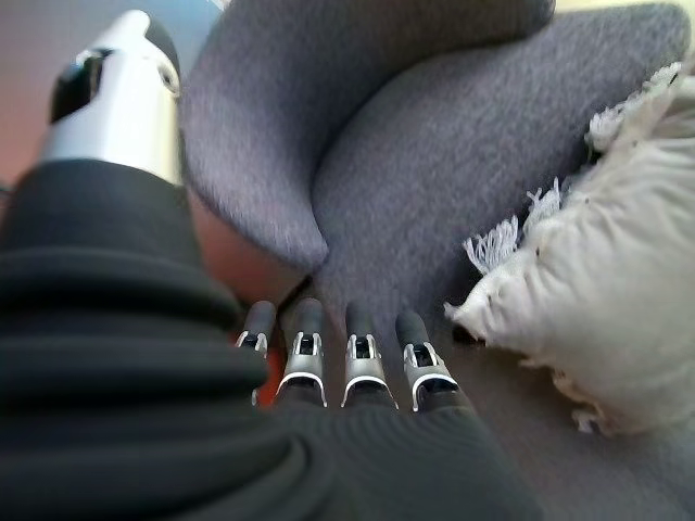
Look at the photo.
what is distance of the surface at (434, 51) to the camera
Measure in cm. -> Approximately 76.1 centimetres.
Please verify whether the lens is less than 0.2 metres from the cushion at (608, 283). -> no
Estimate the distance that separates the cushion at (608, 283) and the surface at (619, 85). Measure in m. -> Somewhere around 0.259 metres.
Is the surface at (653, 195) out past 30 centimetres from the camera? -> yes
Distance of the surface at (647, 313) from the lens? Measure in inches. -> The camera is 14.2 inches from the surface at (647, 313).
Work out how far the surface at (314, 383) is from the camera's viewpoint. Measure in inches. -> It's about 4.7 inches away.
